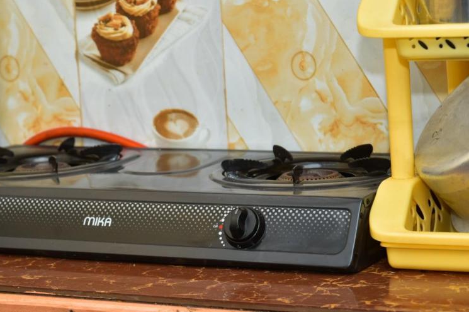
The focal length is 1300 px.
sensor-to-point x=297, y=136 distance (feet) = 7
point x=428, y=39 z distance from camera (feet) = 5
nearer item, point x=203, y=17 vs the perforated black panel at x=126, y=221 = perforated black panel at x=126, y=221
dist the stove burner at x=306, y=170 to the black gas stove at x=145, y=204 (feet) = 1
depth reading for the black gas stove at x=145, y=204 (feet) = 6
distance from camera to point x=153, y=211 (feet) = 6
the stove burner at x=306, y=170 depth estimate (feet) = 6
point x=428, y=39 ↔ point x=203, y=17 distance (feet) = 2
